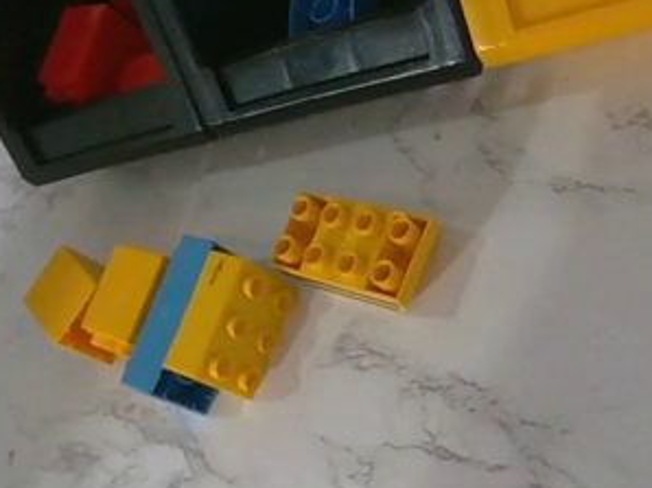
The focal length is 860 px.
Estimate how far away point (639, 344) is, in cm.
26.1
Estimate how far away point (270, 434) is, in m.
0.326
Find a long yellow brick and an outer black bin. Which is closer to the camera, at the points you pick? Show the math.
Long yellow brick: at (355, 250), depth ≈ 30.6 cm
Outer black bin: at (25, 99), depth ≈ 40.3 cm
Compare the depths: 30.6 < 40.3
Answer: long yellow brick
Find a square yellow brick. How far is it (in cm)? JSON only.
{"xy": [243, 324], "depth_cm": 31.8}
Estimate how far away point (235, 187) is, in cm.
37.8
